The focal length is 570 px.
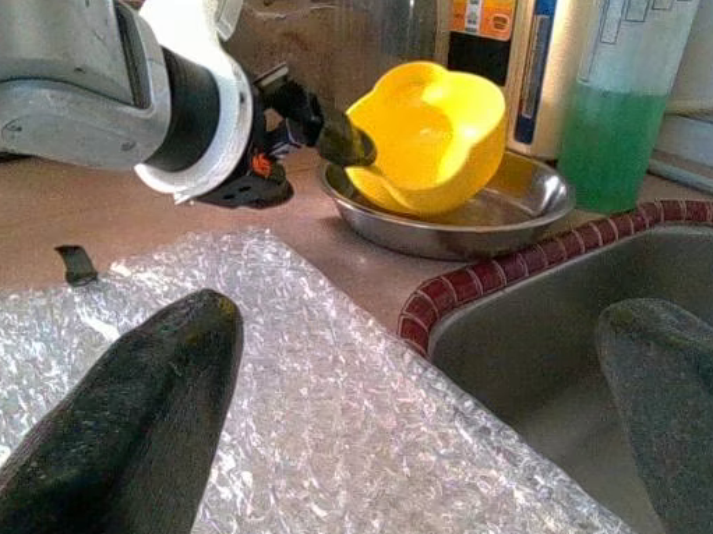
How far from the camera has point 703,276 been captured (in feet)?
1.322

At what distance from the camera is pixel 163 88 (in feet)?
0.689

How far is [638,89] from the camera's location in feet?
1.149

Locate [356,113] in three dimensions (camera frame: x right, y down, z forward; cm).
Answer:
(0.0, -10.0, 36.4)

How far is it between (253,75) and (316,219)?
0.375 feet

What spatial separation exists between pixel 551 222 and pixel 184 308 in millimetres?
268

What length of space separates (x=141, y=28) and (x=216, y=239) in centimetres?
12.0

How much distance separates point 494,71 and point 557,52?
5.6 centimetres

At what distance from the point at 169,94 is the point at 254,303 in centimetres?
9.2

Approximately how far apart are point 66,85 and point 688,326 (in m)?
0.184

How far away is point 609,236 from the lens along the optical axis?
377 mm

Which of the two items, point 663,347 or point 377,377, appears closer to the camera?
point 663,347

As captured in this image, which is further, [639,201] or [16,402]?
[639,201]

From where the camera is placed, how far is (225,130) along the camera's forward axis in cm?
23.7

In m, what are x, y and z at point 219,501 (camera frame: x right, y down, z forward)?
(-0.039, 0.066, 0.157)

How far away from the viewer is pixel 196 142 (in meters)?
0.234

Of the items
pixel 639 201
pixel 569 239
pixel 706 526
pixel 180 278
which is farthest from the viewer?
pixel 639 201

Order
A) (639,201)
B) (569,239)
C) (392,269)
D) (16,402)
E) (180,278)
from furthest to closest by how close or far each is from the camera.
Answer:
1. (639,201)
2. (569,239)
3. (392,269)
4. (180,278)
5. (16,402)

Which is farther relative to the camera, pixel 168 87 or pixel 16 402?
pixel 168 87

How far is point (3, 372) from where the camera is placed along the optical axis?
20.3cm

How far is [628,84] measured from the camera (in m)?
0.350

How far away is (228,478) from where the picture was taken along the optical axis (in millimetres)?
164

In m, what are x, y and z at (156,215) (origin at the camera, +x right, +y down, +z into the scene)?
(-0.128, -0.033, 0.362)
